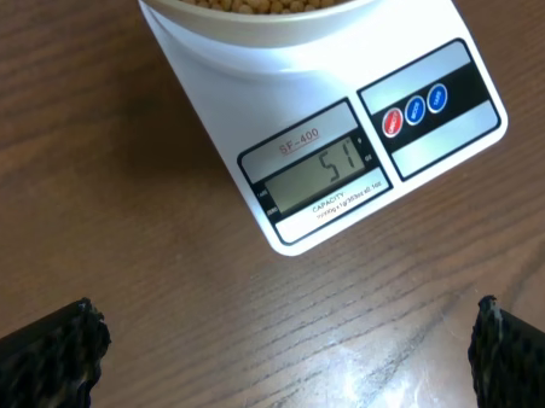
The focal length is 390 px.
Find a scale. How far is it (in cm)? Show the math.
Pixel: (343, 116)
Endpoints: (209, 134), (451, 1)
Apparent size = sqrt((451 - 209)^2 + (134 - 1)^2) = 276 px
Real size ≈ 15.4 cm
Distance from the camera = focal length * real size / apparent size = 390 * 15.4 / 276 = 21.8 cm
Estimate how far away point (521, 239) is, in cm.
22.7
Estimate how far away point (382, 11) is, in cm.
21.5
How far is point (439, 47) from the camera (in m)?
0.216
